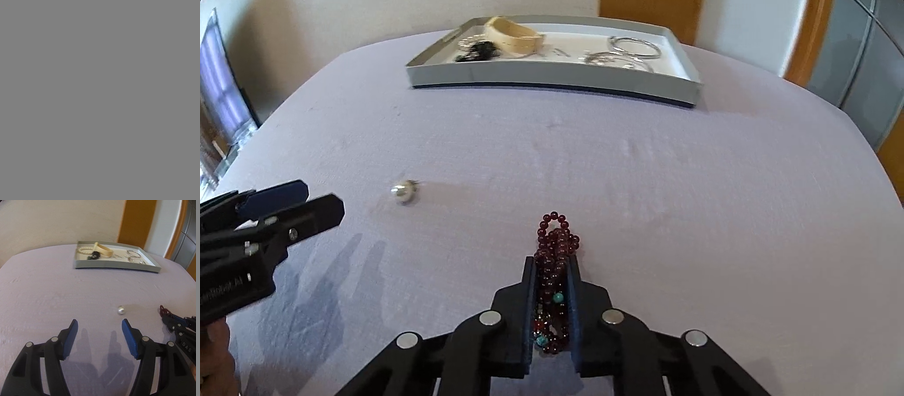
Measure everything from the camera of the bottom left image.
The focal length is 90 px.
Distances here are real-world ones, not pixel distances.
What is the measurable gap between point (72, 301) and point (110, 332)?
0.299ft

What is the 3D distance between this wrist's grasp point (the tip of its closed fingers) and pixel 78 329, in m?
0.037

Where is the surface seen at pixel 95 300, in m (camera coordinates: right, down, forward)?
(-0.005, 0.006, 0.178)

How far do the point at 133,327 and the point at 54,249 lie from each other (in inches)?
16.17

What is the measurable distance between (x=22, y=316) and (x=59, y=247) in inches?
13.15

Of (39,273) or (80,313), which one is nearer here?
(80,313)

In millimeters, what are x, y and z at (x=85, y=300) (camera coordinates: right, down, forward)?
(-24, 5, 176)

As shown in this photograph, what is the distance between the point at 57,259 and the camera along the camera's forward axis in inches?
10.62

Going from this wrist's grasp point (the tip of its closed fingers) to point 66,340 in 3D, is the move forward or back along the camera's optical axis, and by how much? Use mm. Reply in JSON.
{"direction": "back", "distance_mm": 57}

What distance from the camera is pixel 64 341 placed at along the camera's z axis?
72mm

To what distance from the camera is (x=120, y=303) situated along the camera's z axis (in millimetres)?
181

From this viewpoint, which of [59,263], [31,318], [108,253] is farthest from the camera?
[108,253]

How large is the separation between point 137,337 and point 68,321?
111 millimetres

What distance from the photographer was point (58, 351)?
0.202 ft

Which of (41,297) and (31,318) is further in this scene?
(41,297)

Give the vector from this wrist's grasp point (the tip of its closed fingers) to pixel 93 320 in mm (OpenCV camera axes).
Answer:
(-10, 2, 22)

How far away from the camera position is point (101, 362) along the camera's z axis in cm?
10.9

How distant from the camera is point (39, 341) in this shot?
0.115m

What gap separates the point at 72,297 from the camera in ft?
0.589

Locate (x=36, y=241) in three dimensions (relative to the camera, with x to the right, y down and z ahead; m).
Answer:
(-0.318, -0.293, 0.332)

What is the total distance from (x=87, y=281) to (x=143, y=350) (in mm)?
184

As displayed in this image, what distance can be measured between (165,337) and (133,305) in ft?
0.325

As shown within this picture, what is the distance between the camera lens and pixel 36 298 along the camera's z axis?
16.5 cm

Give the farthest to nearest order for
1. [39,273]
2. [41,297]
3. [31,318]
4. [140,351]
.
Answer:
1. [39,273]
2. [41,297]
3. [31,318]
4. [140,351]

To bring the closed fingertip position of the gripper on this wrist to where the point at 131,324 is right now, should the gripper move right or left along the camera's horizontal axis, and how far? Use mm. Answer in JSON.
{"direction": "right", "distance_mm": 57}

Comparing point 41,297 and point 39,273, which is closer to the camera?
point 41,297

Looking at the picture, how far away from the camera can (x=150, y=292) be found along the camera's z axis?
212 mm
